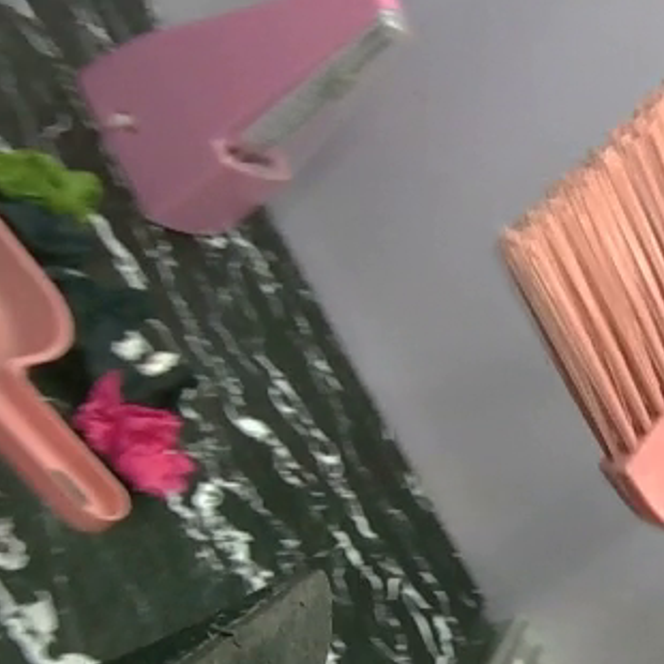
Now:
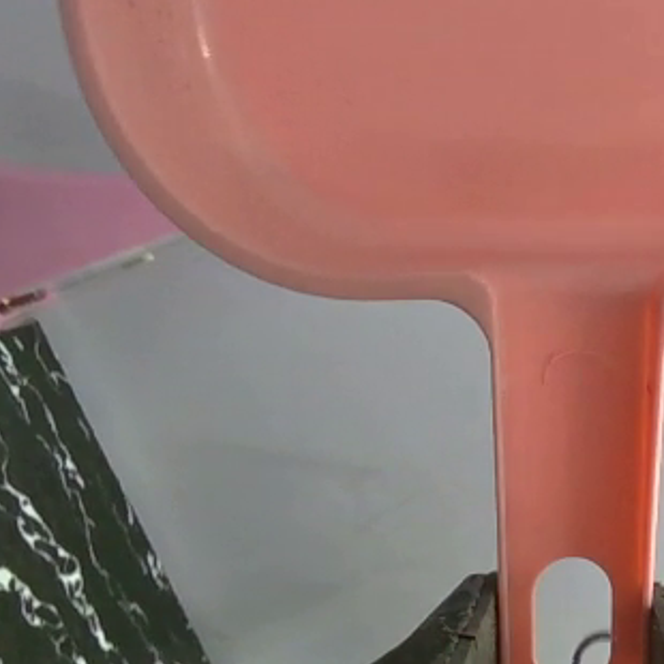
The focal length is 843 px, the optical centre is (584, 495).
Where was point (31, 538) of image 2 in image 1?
[285, 409]
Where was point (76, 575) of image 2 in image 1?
[333, 458]
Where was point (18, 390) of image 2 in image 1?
[271, 290]
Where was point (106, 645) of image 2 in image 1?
[367, 533]
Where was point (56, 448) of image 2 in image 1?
[308, 348]
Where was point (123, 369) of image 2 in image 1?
[364, 286]
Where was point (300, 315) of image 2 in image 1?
[513, 186]
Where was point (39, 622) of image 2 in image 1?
[296, 482]
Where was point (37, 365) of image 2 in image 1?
[288, 278]
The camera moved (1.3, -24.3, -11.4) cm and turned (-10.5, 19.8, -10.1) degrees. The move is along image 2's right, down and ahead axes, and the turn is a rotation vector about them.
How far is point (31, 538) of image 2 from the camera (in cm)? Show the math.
Same point in image 1: (285, 409)
Lens distortion: too large to triangulate
Depth: about 58.1 cm
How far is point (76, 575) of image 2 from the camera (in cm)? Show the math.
Same point in image 1: (333, 458)
Lens distortion: too large to triangulate
Depth: about 62.4 cm
